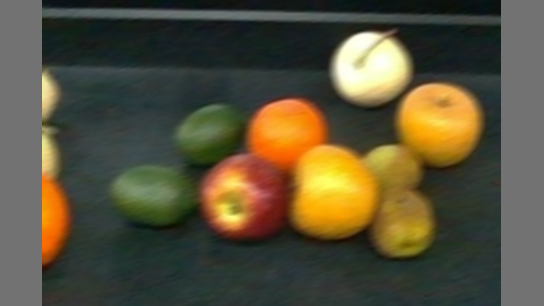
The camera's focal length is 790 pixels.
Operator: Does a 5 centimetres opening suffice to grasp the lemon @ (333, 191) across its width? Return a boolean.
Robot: False
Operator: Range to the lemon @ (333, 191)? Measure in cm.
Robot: Roughly 70 centimetres
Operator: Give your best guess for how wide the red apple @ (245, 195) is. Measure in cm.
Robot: Roughly 8 centimetres
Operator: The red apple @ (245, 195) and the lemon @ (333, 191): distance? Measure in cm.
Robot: Roughly 8 centimetres
